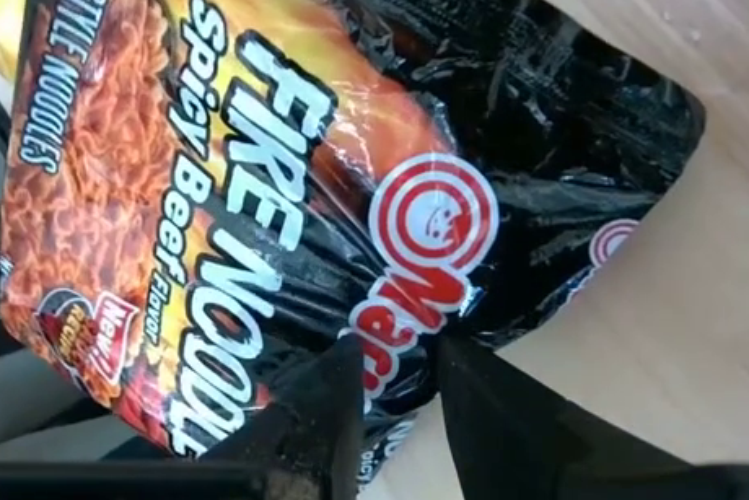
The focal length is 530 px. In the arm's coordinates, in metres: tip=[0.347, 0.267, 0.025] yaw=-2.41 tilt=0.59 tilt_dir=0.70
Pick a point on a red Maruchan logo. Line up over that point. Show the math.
Red Maruchan logo: pixel (432, 230)
Spot straight below the gripper: (400, 352)
Gap right in the picture ~ 0.006 m
Gap up in the picture ~ 0.028 m
Picture right, in the arm's axes = (cos(yaw), sin(yaw)) = (cos(-2.41), sin(-2.41)) = (-0.744, -0.668)
Picture up, in the arm's axes = (-sin(yaw), cos(yaw)) = (0.668, -0.744)
Move = gap right * picture right + gap up * picture up = 0.006 * (-0.744, -0.668) + 0.028 * (0.668, -0.744) = (0.014, -0.025) m
Target = tip + move = (0.347, 0.267) + (0.014, -0.025) = (0.361, 0.242) m
Distance to move = sqrt(0.014**2 + (-0.025)**2) = 0.029 m
Lined up before the move (within 0.02 m)? 0.029 >= 0.02, so no
